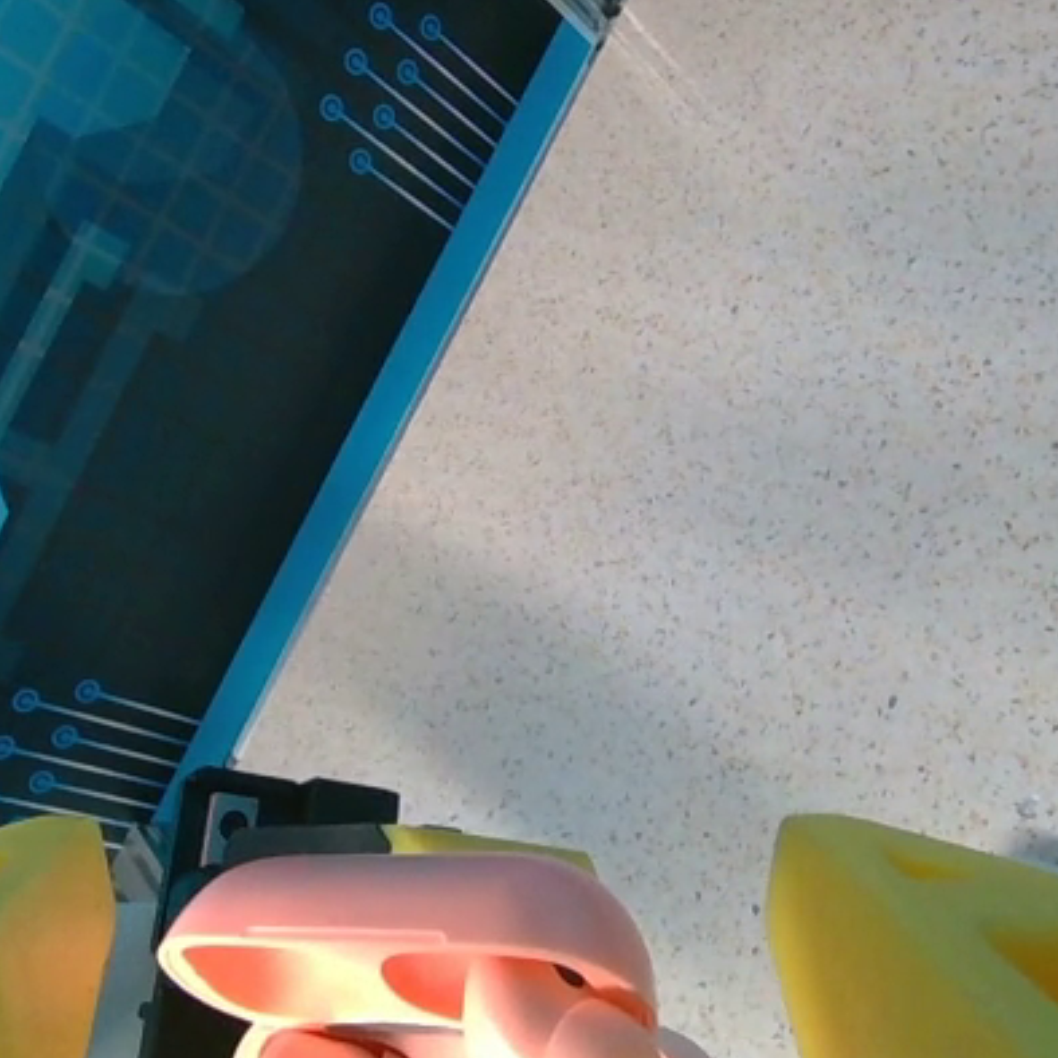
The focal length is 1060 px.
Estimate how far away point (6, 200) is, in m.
0.64
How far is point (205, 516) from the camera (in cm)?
76.6
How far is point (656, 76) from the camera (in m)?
0.70
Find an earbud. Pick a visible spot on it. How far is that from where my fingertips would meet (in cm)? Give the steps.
Where the fingertips would meet: at (435, 865), depth: about 9.3 cm
Earbud: at (551, 1043), depth: about 10.2 cm
Forward = object depth - fingertip depth = 10.2 - 9.3 = 0.9 cm
Right of the fingertips: about 1.1 cm
Down from the fingertips: about 2.1 cm
Straight-line distance = sqrt(forward^2 + right^2 + down^2) = sqrt(0.9^2 + 1.1^2 + 2.1^2) = 2.5 cm
